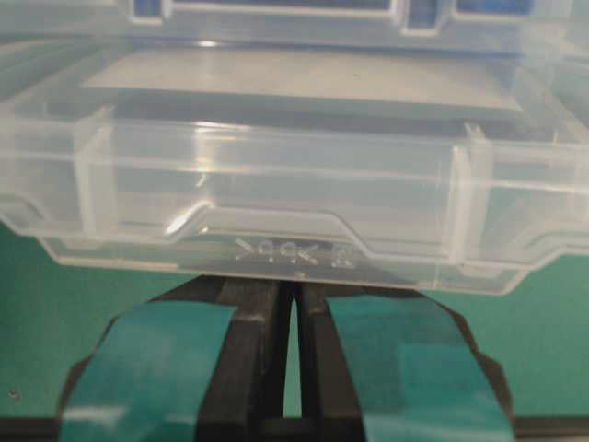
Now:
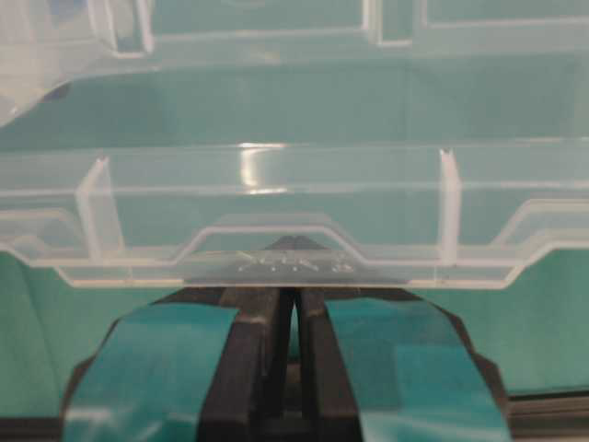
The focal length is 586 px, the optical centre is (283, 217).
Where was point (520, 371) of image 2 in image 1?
out of view
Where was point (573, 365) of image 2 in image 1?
out of view
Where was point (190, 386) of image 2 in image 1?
on the gripper
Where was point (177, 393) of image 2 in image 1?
on the gripper
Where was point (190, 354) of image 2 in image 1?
moved
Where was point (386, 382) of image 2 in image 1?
on the gripper
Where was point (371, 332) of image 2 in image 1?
on the gripper
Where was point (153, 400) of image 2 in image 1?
on the gripper
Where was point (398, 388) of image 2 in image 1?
on the gripper
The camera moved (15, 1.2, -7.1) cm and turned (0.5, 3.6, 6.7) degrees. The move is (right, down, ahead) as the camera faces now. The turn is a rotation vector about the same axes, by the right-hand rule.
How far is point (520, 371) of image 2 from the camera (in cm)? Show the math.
Match in image 1: out of view, so can't triangulate
Depth by eye ≈ 39.0 cm
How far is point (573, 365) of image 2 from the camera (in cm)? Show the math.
Match in image 1: out of view, so can't triangulate
Depth by eye ≈ 38.7 cm
